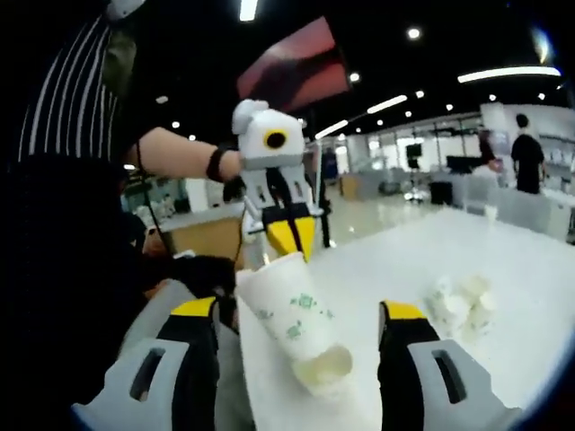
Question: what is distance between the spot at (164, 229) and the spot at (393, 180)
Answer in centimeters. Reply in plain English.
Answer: Approximately 507.1 cm.

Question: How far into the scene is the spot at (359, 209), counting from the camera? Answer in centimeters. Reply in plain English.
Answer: The camera is 435.7 cm from the spot at (359, 209).

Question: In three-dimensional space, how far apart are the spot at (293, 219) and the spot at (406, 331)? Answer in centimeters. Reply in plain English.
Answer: About 15.5 cm apart.

